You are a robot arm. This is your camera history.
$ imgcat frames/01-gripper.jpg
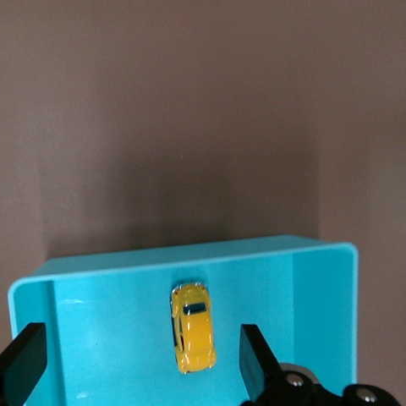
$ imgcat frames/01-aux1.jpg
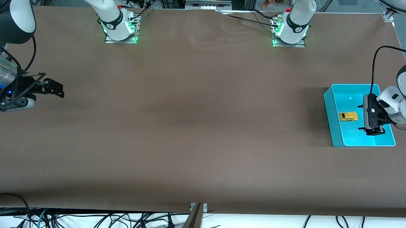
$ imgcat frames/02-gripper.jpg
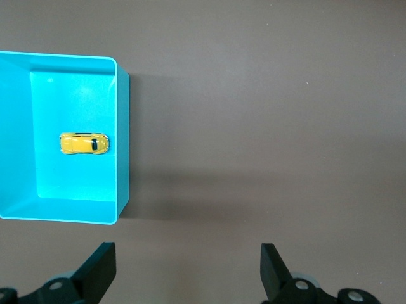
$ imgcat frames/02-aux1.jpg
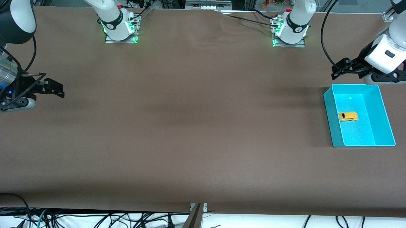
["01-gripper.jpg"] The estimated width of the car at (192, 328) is 4.6 cm.
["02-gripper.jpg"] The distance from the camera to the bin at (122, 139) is 50.4 cm.
